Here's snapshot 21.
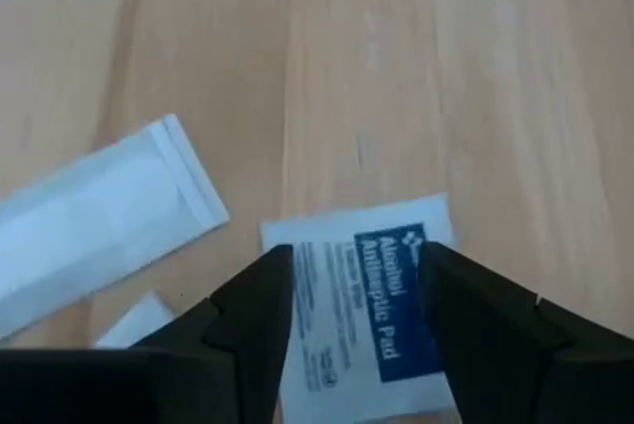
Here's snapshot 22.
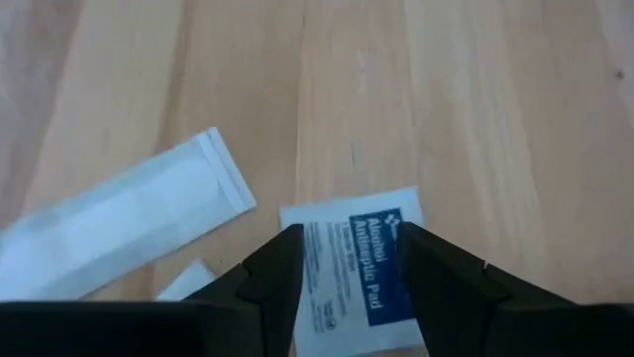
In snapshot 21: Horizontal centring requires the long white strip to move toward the right.
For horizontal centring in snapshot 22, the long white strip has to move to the right.
